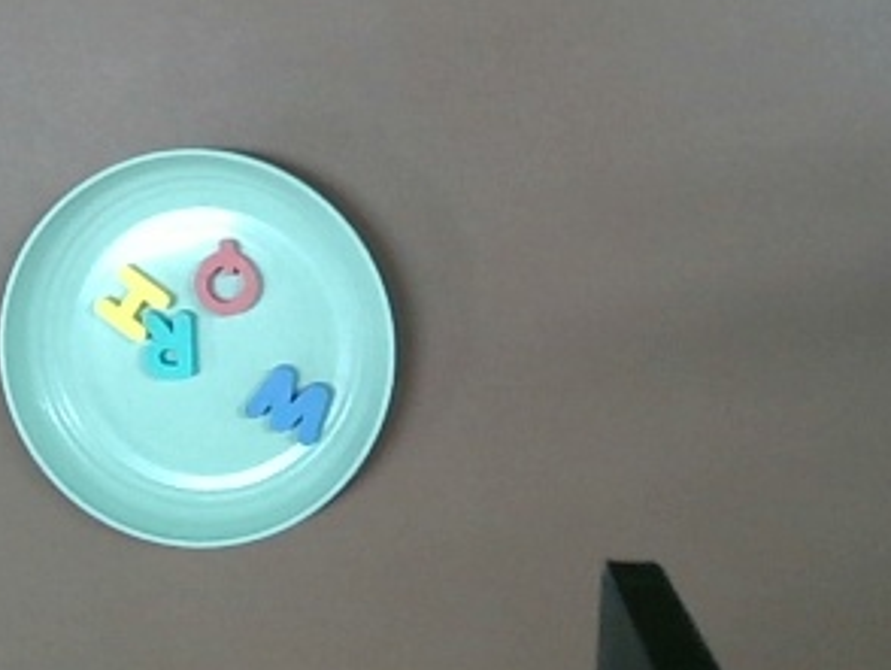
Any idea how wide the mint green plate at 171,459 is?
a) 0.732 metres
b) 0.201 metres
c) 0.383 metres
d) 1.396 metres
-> b
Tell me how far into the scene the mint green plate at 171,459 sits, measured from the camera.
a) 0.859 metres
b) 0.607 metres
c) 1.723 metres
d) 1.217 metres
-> b
